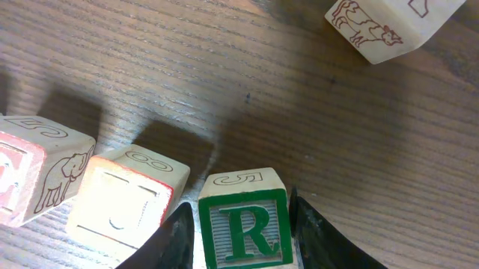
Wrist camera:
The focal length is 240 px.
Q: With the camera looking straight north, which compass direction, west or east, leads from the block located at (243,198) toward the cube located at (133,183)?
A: west
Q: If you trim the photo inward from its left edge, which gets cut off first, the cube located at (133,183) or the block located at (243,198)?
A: the cube
